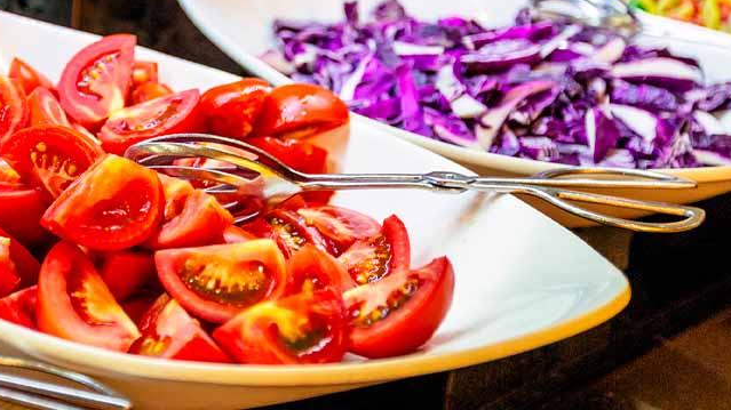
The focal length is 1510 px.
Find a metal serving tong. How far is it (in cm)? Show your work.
Position in the image: (285, 179)
Opposite edges: (128, 155), (701, 209)
Span in the image = √((701 - 128)² + (209 - 155)²) = 576 px
Real span ≈ 23.1 cm
Distance from the camera = focal length · real span / span in the image = 1510 · 23.1 / 576 = 60.6 cm
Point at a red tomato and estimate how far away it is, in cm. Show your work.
Position in the image: (222, 278)
Opposite edges: (160, 280), (286, 274)
Span in the image = √((286 - 160)² + (280 - 274)²) = 126 px
Real span ≈ 4.6 cm
Distance from the camera = focal length · real span / span in the image = 1510 · 4.6 / 126 = 55.1 cm
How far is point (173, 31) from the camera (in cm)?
89.2
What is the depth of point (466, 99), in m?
0.748
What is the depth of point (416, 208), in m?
0.634
